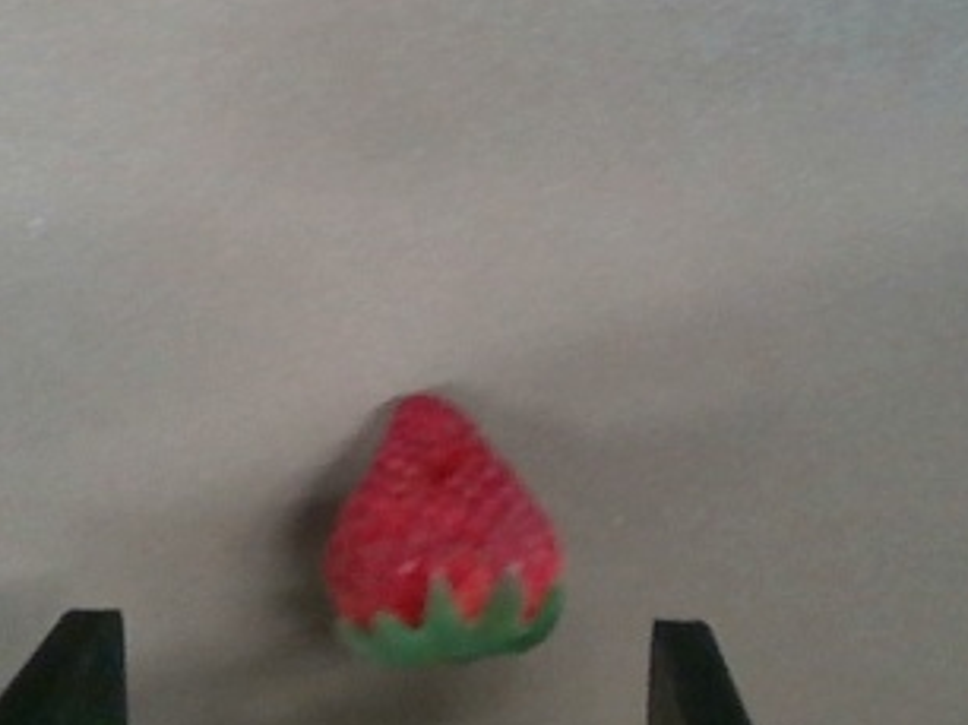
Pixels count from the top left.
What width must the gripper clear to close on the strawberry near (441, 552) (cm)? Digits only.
3.1
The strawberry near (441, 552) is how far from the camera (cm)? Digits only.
15.6
